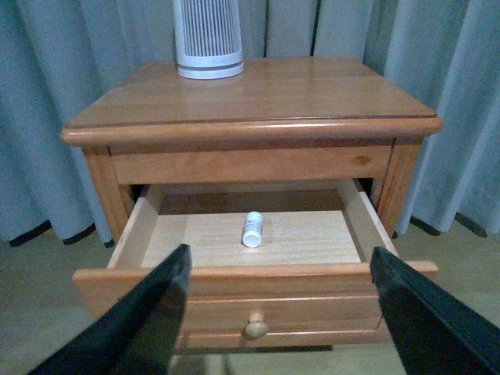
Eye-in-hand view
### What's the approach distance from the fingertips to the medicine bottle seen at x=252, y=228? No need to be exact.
Looks like 0.31 m.

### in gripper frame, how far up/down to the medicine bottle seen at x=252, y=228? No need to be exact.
You'd move 0.22 m down.

